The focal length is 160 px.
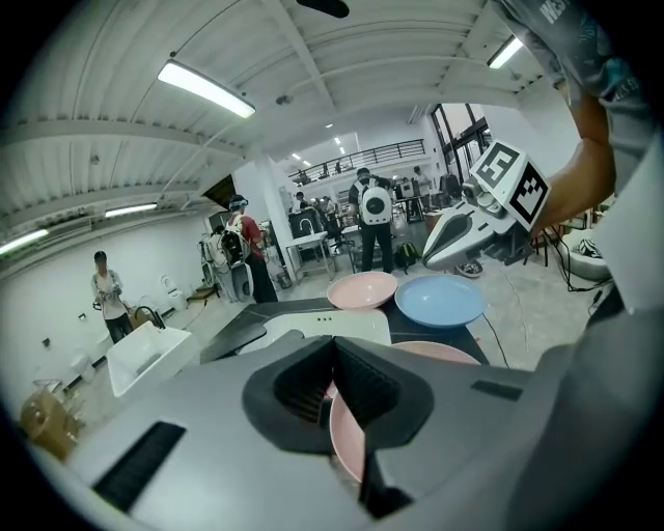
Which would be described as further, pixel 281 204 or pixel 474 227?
pixel 281 204

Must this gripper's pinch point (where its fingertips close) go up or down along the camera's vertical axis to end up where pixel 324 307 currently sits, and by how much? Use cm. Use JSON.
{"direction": "down", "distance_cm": 11.4}

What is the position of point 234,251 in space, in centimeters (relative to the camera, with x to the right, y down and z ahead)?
(-107.5, -11.3, 160.4)

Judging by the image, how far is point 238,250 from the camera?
5.254ft

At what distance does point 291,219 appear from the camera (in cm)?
300.9

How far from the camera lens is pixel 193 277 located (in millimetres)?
3869

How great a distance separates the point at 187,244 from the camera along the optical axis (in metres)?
3.749

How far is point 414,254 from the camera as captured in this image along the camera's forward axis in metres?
2.250

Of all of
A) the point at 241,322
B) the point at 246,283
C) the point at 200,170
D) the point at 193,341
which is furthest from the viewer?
the point at 200,170

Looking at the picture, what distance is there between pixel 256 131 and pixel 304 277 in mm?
2890

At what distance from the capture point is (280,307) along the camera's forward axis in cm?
61.8

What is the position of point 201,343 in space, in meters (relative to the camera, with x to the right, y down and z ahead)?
(-1.799, 1.158, 1.671)

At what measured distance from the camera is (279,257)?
298.1 cm

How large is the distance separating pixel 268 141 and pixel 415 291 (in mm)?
3335

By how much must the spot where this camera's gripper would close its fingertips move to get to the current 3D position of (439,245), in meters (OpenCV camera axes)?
(0.155, -0.078, 0.096)

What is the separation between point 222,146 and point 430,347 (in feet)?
11.239

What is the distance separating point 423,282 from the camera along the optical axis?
1.513ft

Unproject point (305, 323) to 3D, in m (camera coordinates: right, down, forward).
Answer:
(-0.089, 0.223, 0.537)

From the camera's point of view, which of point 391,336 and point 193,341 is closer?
point 391,336

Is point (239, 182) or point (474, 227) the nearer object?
point (474, 227)

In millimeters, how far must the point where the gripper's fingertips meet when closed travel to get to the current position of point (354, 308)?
336

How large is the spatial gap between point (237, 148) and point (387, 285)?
11.368 ft

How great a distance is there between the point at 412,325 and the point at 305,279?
109.16 inches

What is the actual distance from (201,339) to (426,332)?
273.7 cm

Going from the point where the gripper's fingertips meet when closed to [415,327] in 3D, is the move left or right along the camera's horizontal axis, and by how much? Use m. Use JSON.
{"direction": "right", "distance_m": 0.200}

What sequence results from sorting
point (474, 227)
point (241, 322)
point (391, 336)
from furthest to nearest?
point (241, 322) > point (391, 336) > point (474, 227)

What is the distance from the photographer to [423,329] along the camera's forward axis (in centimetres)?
32.3
